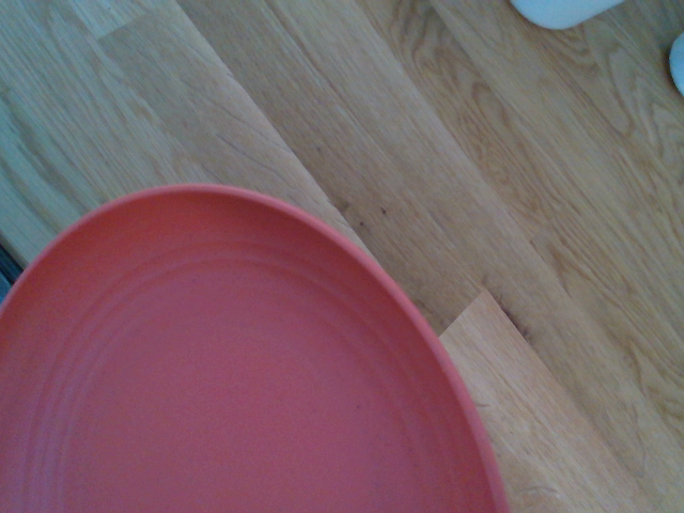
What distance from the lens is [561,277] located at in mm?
448

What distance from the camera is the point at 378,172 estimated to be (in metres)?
0.403

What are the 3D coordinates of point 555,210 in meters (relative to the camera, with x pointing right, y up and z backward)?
(0.148, 0.028, -0.456)

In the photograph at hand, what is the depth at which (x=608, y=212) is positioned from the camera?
1.563ft

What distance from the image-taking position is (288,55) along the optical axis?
15.45 inches

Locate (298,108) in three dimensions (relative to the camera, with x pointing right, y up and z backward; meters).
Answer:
(-0.027, 0.085, -0.389)

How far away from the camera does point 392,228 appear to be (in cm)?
40.0

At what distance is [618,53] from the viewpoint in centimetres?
51.2

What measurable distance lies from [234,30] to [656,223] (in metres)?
0.338

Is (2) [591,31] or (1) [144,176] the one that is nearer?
(1) [144,176]

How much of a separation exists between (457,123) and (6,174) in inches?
10.70

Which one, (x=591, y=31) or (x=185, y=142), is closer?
(x=185, y=142)

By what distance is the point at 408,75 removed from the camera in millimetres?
426

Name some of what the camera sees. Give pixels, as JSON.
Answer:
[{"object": "coral-red plate", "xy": [214, 374]}]

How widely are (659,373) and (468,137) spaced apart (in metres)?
0.219

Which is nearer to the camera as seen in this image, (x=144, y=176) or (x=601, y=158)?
(x=144, y=176)

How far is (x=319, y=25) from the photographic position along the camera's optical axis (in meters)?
0.406

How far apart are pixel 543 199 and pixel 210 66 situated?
9.48 inches
